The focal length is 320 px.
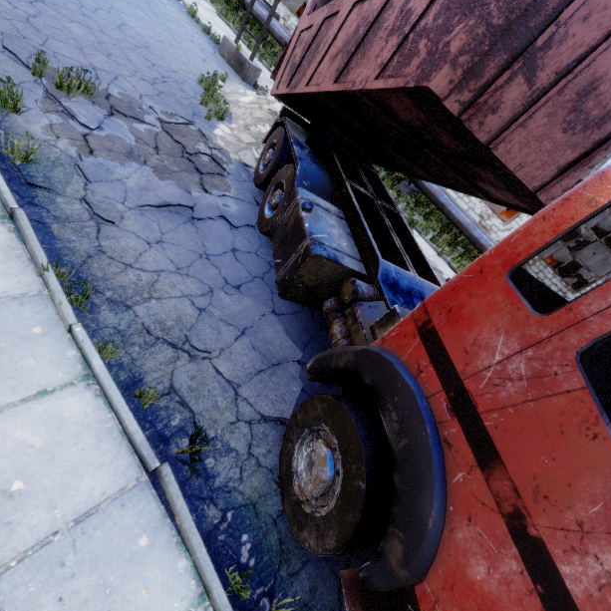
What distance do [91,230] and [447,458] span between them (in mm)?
4295

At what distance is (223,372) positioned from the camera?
3644 mm

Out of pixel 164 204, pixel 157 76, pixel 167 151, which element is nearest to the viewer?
pixel 164 204

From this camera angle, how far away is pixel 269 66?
50.1 ft

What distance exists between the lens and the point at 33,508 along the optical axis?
2.15m

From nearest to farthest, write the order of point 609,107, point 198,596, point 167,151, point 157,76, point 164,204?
point 198,596
point 609,107
point 164,204
point 167,151
point 157,76

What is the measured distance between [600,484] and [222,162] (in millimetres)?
7094

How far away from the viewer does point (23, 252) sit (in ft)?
10.4

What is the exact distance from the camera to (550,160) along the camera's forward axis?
348 cm

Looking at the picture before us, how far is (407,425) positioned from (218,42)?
15.5m

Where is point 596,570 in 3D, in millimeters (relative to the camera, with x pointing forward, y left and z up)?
(1240, -1124, -1025)

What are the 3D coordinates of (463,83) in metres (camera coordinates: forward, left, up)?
(2.77, -1.36, 1.91)

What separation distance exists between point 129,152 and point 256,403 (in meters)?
4.52

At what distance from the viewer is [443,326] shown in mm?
2072

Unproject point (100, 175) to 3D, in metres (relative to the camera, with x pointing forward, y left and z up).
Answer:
(4.41, 2.86, 1.80)

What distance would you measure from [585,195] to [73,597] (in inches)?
150

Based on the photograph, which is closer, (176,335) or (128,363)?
(128,363)

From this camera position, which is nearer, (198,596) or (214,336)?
(198,596)

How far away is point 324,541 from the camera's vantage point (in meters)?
2.50

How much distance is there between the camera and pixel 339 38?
471 cm

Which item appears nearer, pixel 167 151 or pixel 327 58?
pixel 327 58

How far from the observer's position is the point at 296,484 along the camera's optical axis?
9.76 feet

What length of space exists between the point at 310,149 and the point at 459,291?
173 inches
